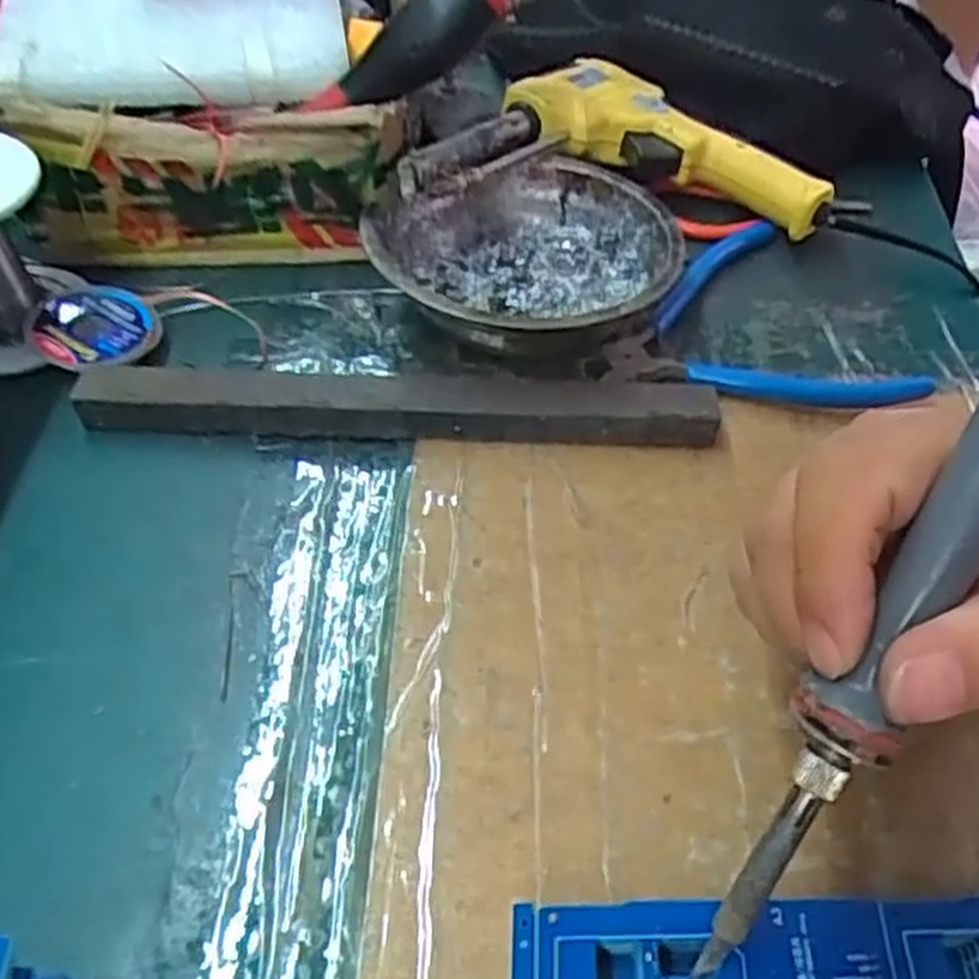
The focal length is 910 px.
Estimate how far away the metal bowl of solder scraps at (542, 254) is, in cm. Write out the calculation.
Opposite edges: (376, 270), (683, 238)
Actual span: about 13.1 cm
Apparent span = sqrt((683 - 376)^2 + (270 - 238)^2) = 309 px
Depth = focal length * actual span / apparent span = 910 * 13.1 / 309 = 38.6 cm
